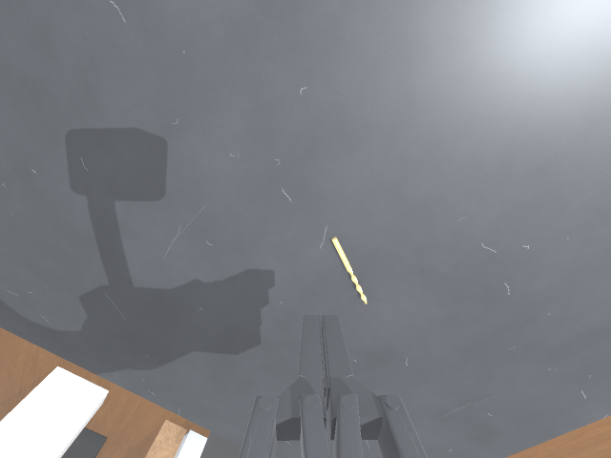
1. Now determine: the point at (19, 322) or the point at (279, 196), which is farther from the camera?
The point at (19, 322) lies farther out.
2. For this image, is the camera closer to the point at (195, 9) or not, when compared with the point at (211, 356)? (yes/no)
yes
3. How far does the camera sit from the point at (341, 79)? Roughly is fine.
143 mm or so.
